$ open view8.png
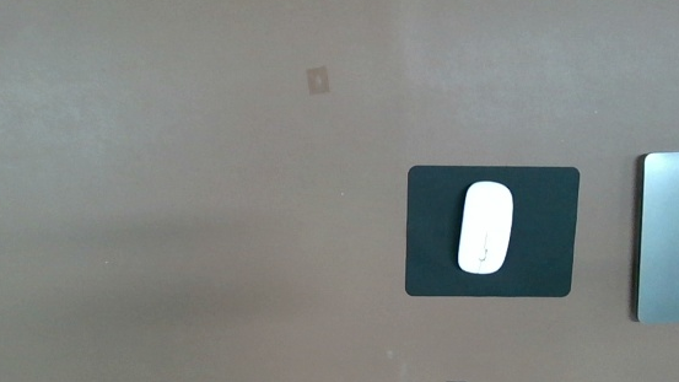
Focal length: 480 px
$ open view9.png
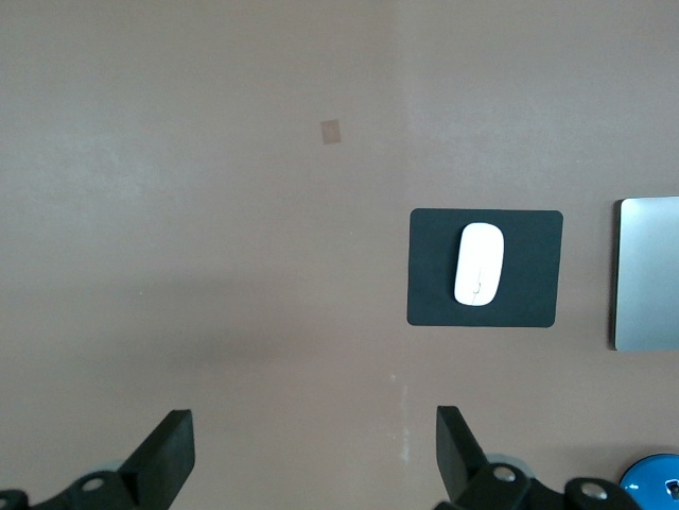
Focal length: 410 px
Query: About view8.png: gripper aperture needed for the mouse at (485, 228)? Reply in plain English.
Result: The mouse at (485, 228): about 2 inches.
